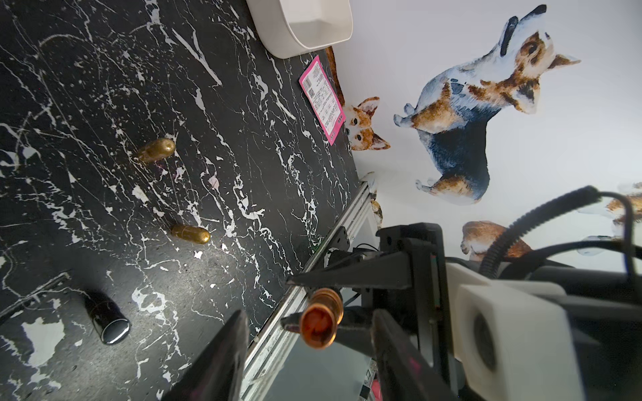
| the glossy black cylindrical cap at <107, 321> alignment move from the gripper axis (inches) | left by 6.7 / down by 3.3 |
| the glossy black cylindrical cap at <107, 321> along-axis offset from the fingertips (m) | 0.060 |
